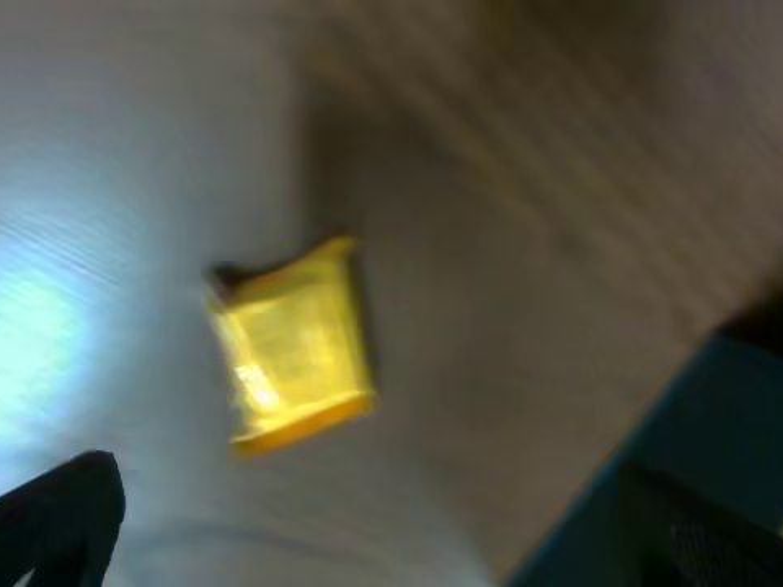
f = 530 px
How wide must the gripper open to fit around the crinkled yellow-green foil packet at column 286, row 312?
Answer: Maybe 5.0 cm.
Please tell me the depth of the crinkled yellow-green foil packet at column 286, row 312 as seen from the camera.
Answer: Roughly 19.1 cm from the viewpoint.
